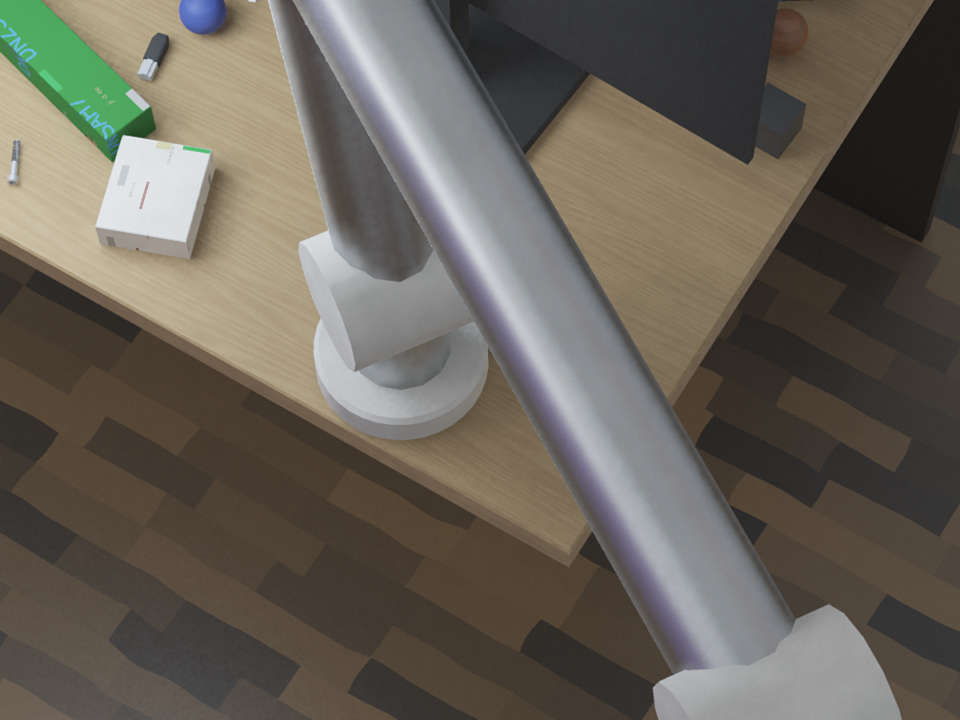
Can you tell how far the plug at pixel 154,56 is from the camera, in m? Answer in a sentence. From the viewpoint of this photo, the plug at pixel 154,56 is 2.21m away.
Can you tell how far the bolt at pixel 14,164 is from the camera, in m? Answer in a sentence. From the viewpoint of this photo, the bolt at pixel 14,164 is 2.17m away.
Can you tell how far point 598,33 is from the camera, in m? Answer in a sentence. From the viewpoint of this photo, point 598,33 is 2.04m away.
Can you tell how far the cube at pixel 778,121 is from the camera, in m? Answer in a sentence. From the viewpoint of this photo, the cube at pixel 778,121 is 2.15m away.
